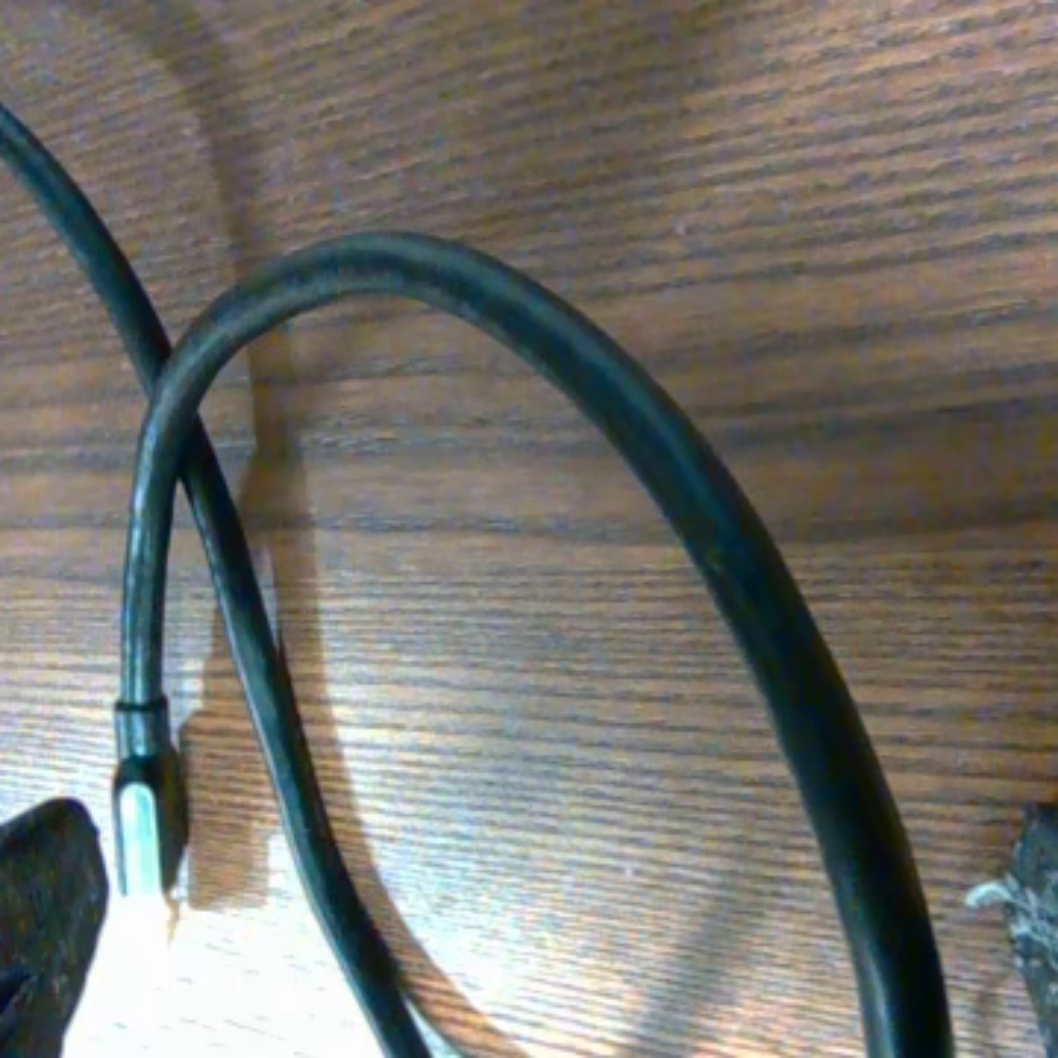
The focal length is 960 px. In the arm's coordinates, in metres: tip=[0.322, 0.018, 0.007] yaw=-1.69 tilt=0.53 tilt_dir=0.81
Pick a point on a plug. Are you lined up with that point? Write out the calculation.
Plug: pixel (148, 780)
Where the gripper would land: (651, 790)
Gap right in the picture ≈ -0.082 m
Gap up in the picture ≈ -0.012 m
Picture right, in the arm's axes = (cos(yaw), sin(yaw)) = (cos(-1.69), sin(-1.69)) = (-0.119, -0.993)
Picture up, in the arm's axes = (-sin(yaw), cos(yaw)) = (0.993, -0.119)
Move = gap right · picture right + gap up · picture up = -0.082 · (-0.119, -0.993) + (-0.012) · (0.993, -0.119) = (-0.002, 0.083) m
Target = tip + move = (0.322, 0.018) + (-0.002, 0.083) = (0.320, 0.101) m
Length of the move = √((-0.002)² + 0.083²) = 0.083 m
Lined up (within 0.02 m)? 0.083 ≥ 0.02, so no
